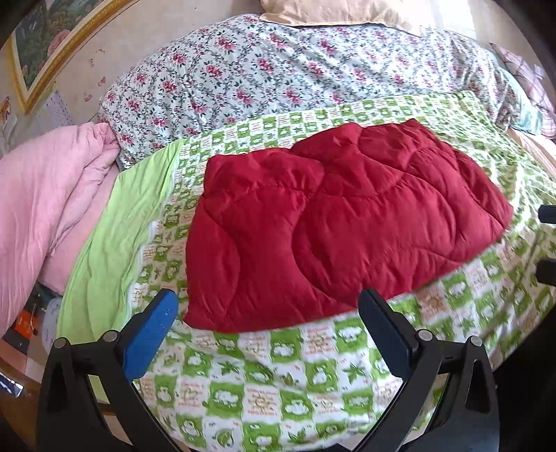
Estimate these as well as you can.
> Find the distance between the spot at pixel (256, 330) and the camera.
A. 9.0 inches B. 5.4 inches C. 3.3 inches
A
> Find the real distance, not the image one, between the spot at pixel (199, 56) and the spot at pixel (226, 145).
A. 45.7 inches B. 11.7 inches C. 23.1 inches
B
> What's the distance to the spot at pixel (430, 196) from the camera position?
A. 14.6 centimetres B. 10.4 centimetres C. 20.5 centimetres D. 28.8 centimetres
C
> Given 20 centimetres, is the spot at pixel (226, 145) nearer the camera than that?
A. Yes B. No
B
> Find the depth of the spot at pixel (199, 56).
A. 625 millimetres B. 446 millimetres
B
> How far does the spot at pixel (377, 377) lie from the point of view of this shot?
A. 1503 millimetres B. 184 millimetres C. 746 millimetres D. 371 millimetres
B
